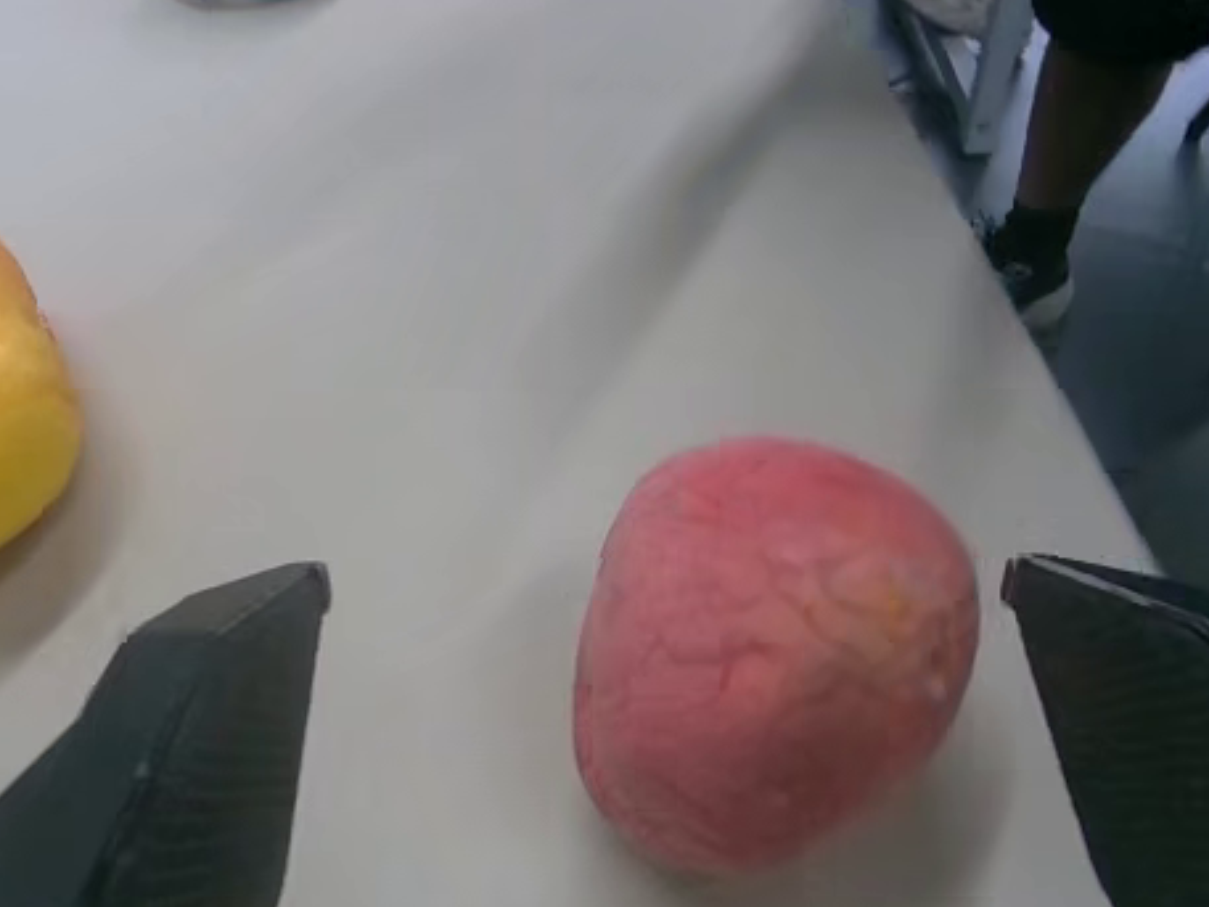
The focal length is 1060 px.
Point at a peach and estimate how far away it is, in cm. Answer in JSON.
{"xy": [773, 649], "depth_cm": 12.2}
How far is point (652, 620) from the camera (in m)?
0.130
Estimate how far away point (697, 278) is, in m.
0.254
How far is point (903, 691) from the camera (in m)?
0.124
